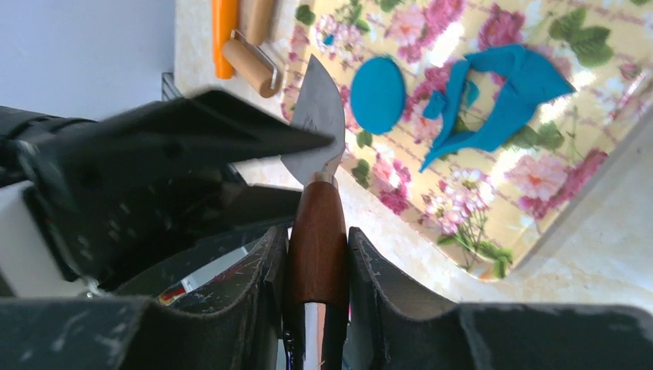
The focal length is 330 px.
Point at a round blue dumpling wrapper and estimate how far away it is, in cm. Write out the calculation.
Location: (377, 96)
Endpoints: (378, 57), (378, 134)
Span in pixels = 134 − 57 = 77 px
Physical span ≈ 6.7 cm
Distance = focal length × physical span ÷ span in pixels = 330 × 6.7 ÷ 77 = 28.7 cm
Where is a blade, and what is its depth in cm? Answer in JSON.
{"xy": [318, 117], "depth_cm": 23.1}
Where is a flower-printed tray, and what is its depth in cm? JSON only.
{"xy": [486, 200], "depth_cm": 24.7}
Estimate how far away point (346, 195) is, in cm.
37.0
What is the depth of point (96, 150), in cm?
12.1
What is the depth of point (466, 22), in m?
0.229
